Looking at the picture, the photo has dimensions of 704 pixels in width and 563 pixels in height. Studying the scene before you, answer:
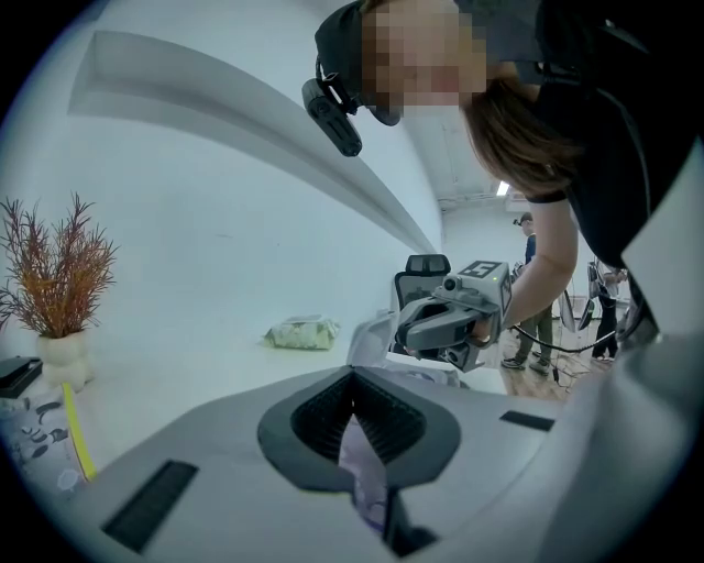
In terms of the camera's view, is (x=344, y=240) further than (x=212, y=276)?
Yes

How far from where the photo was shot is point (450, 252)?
4.323m

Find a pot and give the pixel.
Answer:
[64, 360]

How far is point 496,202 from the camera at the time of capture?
3.571 metres

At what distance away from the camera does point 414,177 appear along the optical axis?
1.685m

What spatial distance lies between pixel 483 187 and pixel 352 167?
4.578 metres

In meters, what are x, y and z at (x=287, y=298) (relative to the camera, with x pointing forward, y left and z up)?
(0.575, 0.232, -0.055)

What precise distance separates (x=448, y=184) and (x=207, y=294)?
15.857 feet

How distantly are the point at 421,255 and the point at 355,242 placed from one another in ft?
2.338

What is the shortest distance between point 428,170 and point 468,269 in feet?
13.020

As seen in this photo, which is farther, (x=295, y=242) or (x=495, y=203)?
(x=495, y=203)

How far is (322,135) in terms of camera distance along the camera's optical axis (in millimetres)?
536

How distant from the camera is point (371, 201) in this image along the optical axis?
1154 millimetres

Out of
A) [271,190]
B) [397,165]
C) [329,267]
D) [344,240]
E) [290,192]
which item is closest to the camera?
[271,190]

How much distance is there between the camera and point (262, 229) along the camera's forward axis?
492 mm

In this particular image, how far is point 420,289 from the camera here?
1.330m

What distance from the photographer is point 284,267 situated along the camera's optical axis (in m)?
0.566

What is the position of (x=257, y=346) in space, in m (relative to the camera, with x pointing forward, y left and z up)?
(0.373, 0.238, -0.161)
